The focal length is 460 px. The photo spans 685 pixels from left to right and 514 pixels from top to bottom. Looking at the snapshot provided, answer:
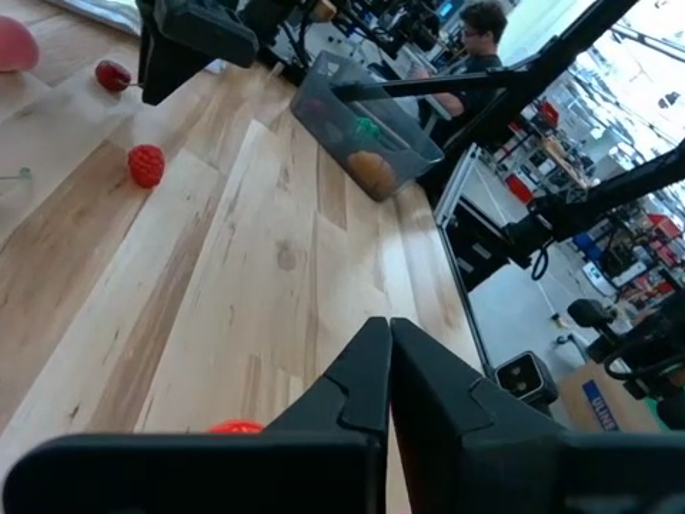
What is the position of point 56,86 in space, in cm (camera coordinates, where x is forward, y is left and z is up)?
(32.3, 19.8, 11.8)

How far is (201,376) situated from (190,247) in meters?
0.095

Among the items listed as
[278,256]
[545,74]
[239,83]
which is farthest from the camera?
[545,74]

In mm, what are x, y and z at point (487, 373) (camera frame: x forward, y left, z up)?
(484, -154, -123)

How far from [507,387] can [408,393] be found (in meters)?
0.407

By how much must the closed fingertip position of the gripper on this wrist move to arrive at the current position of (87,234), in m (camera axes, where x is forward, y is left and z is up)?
(0.148, 0.153, 0.032)

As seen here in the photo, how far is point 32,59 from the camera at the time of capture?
303 millimetres

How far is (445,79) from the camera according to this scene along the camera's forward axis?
70.5 cm

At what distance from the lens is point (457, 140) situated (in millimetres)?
759

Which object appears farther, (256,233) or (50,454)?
(256,233)

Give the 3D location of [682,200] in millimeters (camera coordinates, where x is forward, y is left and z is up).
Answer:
(4244, -3213, 532)

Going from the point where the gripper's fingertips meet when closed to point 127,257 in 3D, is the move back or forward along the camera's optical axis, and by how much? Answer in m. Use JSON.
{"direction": "forward", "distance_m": 0.156}

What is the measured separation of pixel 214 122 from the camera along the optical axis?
0.445 meters

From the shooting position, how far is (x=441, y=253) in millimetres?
642

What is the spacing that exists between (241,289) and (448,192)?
52.0 centimetres

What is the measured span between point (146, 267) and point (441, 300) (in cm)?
35.2

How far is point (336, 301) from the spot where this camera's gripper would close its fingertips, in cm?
27.5

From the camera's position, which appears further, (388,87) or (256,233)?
(388,87)

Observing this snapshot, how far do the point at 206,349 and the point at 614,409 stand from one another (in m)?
3.314

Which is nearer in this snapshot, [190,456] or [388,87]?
[190,456]

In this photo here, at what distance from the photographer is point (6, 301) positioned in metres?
0.204

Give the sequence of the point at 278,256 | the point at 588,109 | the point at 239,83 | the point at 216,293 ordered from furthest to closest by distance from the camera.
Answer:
1. the point at 588,109
2. the point at 239,83
3. the point at 278,256
4. the point at 216,293

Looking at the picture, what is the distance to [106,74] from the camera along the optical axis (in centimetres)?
35.7

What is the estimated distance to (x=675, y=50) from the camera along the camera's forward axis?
4.081 metres

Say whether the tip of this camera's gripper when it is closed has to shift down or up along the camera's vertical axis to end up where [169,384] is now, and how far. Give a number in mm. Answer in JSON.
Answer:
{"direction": "down", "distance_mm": 44}

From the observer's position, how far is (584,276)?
15.897ft

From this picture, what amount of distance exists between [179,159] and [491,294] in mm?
3378
